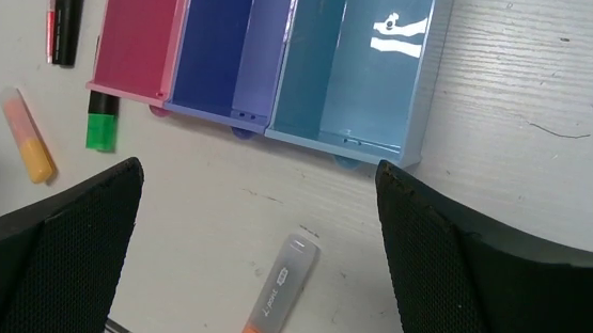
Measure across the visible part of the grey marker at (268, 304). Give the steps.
Physical size ≈ 2.6 cm
Edge pixels: (257, 299), (289, 315)
Size in the image = sqrt((289 - 257)^2 + (315 - 299)^2) = 36 px
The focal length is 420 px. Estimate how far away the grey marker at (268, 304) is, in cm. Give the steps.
Depth = focal length * physical size / size in the image = 420 * 2.6 / 36 = 30.3 cm
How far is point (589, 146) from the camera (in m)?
0.224
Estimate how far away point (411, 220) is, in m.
0.111
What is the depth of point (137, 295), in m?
0.363
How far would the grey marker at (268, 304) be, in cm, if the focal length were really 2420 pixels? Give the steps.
Depth = focal length * physical size / size in the image = 2420 * 2.6 / 36 = 174.8 cm
